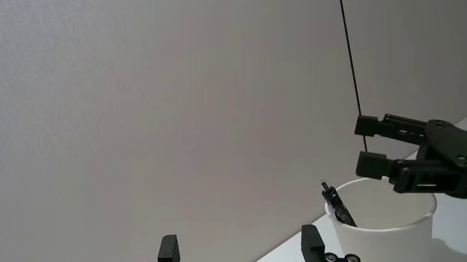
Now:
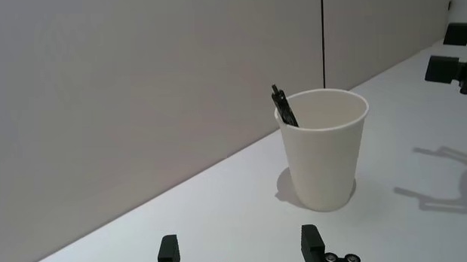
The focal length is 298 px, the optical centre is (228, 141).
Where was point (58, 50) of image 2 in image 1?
[107, 154]
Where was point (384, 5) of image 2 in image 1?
[420, 81]
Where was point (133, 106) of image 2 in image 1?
[176, 203]
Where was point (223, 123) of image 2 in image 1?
[267, 213]
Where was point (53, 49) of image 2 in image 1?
[103, 154]
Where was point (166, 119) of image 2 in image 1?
[208, 213]
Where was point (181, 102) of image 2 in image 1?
[223, 194]
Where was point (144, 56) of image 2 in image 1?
[187, 153]
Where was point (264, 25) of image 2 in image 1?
[302, 112]
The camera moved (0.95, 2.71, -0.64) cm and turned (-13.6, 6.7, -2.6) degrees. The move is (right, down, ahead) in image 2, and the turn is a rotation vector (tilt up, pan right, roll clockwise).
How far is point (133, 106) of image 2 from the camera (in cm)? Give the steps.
Match in image 1: (176, 203)
Lens distortion: small
Corrected for the turn = (176, 203) rotated by (13.6, -6.7, 2.6) degrees = (139, 129)
Parallax in y = 129 - 106 = 23 px
Pixels from centre = 129 - 141 = -12 px
Depth = (focal length * move down - pixels from centre * move ahead) / parallax = (298 * 2.71 - (-12) * (-0.64)) / 23 = (807.58 - 7.68) / 23 = 799.9 / 23 = 34.8 cm
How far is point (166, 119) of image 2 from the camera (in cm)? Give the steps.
Match in image 1: (208, 213)
Lens distortion: small
Corrected for the turn = (208, 213) rotated by (13.6, -6.7, 2.6) degrees = (172, 140)
Parallax in y = 140 - 119 = 21 px
Pixels from centre = 140 - 141 = -1 px
Depth = (focal length * move down - pixels from centre * move ahead) / parallax = (298 * 2.71 - (-1) * (-0.64)) / 21 = (807.58 - 0.64) / 21 = 806.94 / 21 = 38.4 cm
